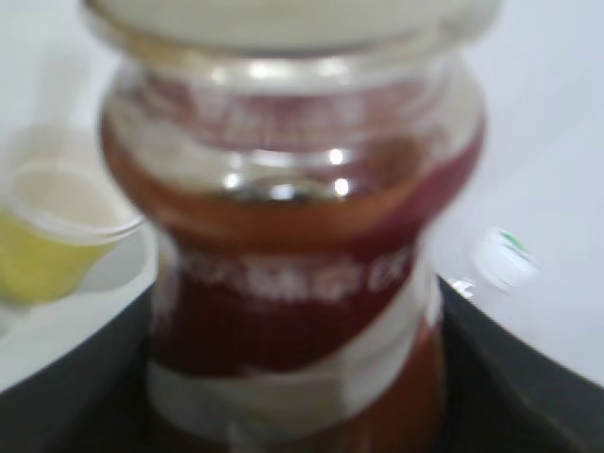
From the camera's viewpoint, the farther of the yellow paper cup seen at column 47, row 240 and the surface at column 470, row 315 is the yellow paper cup seen at column 47, row 240.
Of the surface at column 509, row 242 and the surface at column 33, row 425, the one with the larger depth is the surface at column 509, row 242.
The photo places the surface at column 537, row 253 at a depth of 14 inches.
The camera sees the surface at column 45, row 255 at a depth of 9 inches.
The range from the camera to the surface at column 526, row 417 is 3 inches.
